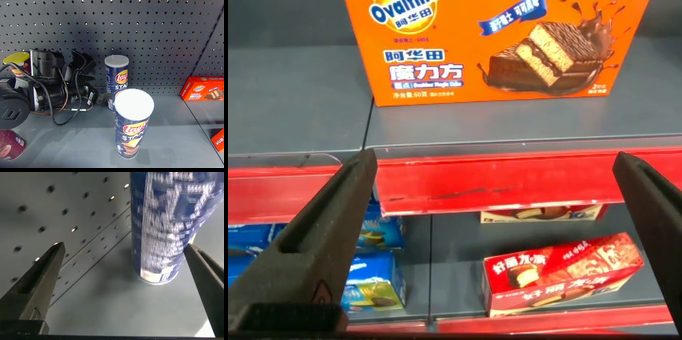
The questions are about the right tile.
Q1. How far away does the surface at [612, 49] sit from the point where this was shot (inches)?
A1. 7.7 inches or so.

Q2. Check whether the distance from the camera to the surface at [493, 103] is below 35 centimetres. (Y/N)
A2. Y

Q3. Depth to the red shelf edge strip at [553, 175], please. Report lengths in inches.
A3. Maybe 8.0 inches.

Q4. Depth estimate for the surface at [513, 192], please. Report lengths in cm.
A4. Maybe 20.9 centimetres.

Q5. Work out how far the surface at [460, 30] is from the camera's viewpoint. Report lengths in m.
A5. It's about 0.185 metres away.

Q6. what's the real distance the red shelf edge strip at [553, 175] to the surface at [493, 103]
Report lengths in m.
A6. approx 0.068 metres

